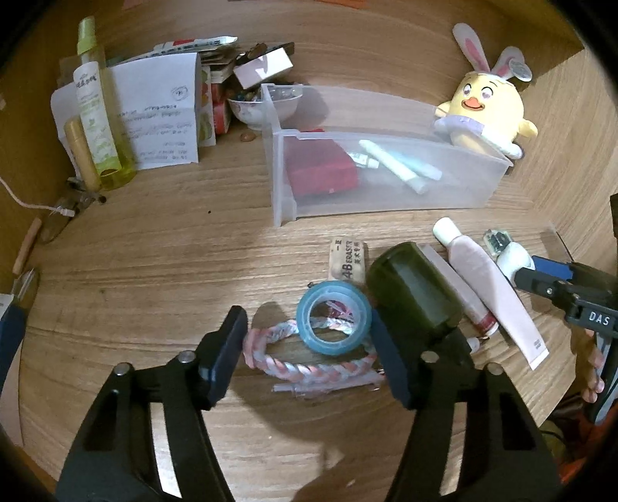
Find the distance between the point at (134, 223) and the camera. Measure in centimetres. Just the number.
17.3
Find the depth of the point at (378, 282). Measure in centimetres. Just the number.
12.6
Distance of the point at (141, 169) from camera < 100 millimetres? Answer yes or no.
no
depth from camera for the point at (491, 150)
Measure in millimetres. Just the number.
203
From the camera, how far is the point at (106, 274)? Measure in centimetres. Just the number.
13.7
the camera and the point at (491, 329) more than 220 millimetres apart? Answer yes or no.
no
